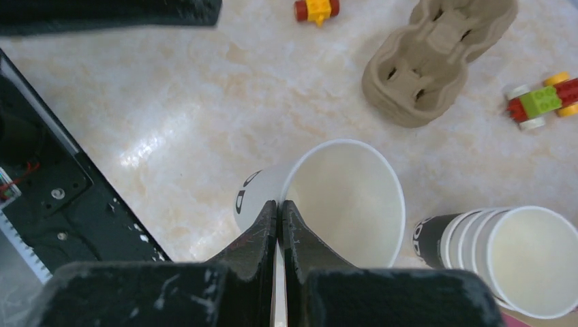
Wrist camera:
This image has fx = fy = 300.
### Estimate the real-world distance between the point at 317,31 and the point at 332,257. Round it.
0.42 m

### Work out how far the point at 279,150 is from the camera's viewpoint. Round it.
0.40 m

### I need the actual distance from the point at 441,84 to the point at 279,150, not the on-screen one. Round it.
0.22 m

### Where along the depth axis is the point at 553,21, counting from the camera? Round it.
0.45 m

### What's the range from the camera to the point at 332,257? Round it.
0.08 m

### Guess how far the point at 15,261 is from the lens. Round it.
0.36 m

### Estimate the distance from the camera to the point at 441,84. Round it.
0.36 m

